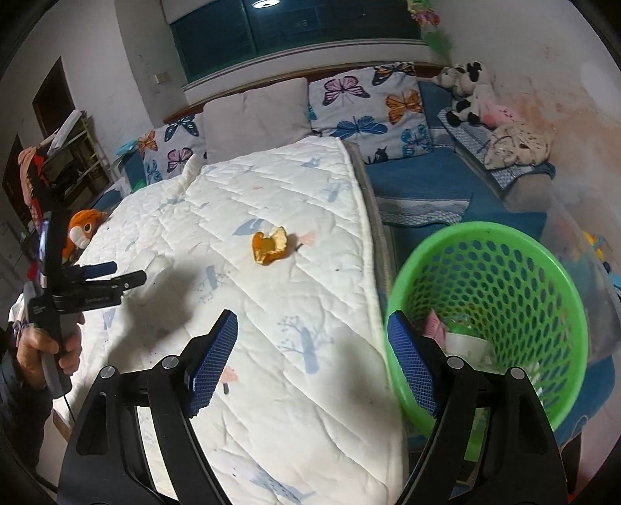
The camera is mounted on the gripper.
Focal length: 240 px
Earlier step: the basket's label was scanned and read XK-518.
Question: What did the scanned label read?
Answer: XK-518

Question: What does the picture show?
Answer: A gripper is held over a white quilted bed with an orange peel-like piece on it, beside a green basket and a blue sofa with butterfly cushions, while a hand holds another gripper device at the left.

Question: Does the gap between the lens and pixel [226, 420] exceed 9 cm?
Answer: yes

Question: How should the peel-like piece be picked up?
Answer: Pinch it gently from the sides.

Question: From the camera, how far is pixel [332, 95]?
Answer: ~93.9 cm

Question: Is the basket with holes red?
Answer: No, the basket with holes is green.

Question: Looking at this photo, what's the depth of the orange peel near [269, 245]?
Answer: ~28.5 cm

